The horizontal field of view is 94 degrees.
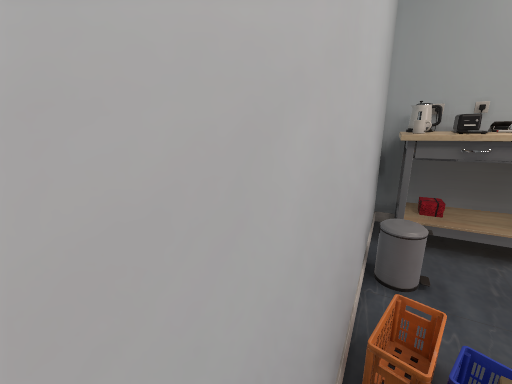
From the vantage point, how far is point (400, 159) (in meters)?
2.22

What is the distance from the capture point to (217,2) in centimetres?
11.4

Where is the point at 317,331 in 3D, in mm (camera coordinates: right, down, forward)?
(111, 251, 433)

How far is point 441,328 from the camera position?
33.99 inches

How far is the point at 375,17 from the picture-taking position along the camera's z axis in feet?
2.25

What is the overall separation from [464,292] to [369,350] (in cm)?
102.1

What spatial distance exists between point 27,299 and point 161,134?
0.211ft

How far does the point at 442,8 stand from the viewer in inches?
72.39

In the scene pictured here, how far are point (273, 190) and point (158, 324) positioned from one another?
122 mm

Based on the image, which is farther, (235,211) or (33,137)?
(235,211)

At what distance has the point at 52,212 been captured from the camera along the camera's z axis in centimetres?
6.6

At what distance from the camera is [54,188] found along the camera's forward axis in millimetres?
66

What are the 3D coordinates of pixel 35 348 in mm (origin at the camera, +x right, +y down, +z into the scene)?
(-61, 43, 66)

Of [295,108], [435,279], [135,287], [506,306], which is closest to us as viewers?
[135,287]

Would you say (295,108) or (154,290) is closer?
(154,290)

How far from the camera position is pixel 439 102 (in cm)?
198.3

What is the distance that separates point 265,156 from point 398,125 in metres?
2.42

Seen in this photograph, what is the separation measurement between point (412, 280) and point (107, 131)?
1.72 metres

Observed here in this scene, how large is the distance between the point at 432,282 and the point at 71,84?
6.320 ft

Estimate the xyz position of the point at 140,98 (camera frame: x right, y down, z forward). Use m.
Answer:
(-0.041, -0.033, 0.085)

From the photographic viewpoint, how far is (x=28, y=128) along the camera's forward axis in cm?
6.0

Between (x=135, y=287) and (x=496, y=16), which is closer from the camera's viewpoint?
(x=135, y=287)

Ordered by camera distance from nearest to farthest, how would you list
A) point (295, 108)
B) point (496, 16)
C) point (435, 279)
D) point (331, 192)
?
point (295, 108) < point (331, 192) < point (435, 279) < point (496, 16)
